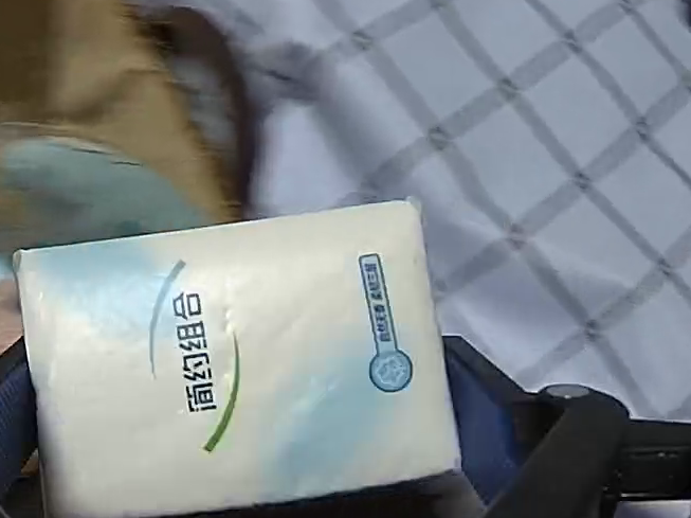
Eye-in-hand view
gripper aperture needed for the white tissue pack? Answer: 0.046 meters.
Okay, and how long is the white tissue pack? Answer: 0.066 meters.
